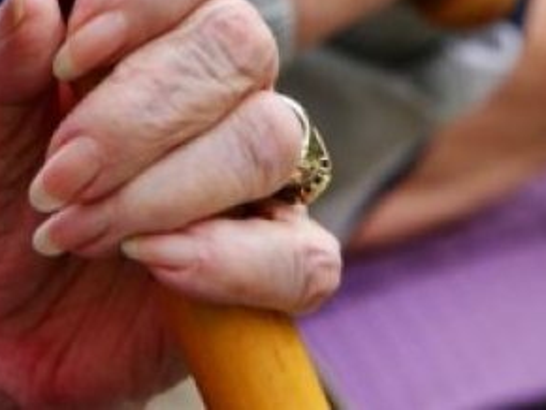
Q: What is the distance between pixel <174, 232> and the gold ring at <307, 162>, measured point to point (mm)? Format: JSON
A: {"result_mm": 34}
Q: What is the distance between the camera and the gold ring at <307, 162> (mm)? Format: JSON
A: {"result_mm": 885}
Q: does pixel <518, 269> sit closer to the lens than pixel <174, 232> does
Format: JSON
A: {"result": false}
Q: More than 400 mm between the camera and pixel <14, 207>? Format: JSON
A: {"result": true}
